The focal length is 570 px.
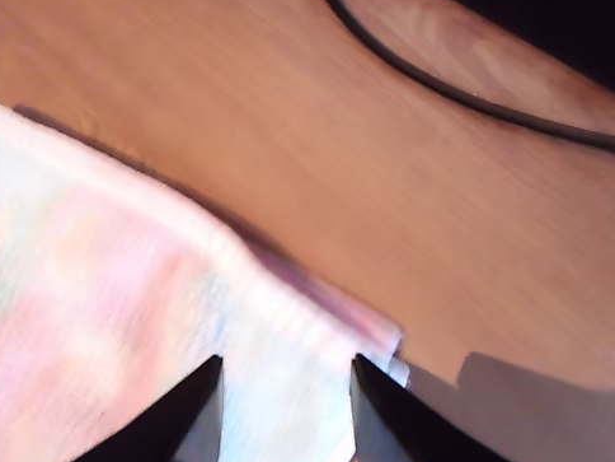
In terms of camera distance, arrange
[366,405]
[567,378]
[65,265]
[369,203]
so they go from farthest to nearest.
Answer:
[65,265] > [369,203] > [567,378] > [366,405]

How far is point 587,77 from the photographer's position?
0.599 ft

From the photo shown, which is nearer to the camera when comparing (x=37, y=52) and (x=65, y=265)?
(x=65, y=265)

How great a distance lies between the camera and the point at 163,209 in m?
0.222

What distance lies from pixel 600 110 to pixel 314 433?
0.429ft

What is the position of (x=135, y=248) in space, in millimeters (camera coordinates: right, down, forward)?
(-67, 7, 222)

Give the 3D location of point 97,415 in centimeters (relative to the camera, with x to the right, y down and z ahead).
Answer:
(-7.7, 6.7, 20.5)

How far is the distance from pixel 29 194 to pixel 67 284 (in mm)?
51

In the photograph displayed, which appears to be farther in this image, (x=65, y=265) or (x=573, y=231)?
(x=65, y=265)

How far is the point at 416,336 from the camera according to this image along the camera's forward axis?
0.177 meters

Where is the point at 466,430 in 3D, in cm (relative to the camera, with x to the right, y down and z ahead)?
(4.5, 5.7, 16.5)

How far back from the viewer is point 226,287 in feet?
0.666

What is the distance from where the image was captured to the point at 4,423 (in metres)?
0.218

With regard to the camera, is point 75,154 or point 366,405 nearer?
point 366,405

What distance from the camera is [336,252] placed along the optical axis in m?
0.194

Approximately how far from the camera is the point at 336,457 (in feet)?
0.570

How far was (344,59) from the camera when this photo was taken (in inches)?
8.48

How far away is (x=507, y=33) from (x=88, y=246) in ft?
0.569

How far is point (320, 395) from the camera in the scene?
0.593ft

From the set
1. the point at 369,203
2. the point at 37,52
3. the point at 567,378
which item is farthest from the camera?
the point at 37,52

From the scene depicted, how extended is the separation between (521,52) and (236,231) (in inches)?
4.41

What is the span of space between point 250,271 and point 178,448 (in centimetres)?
11.4
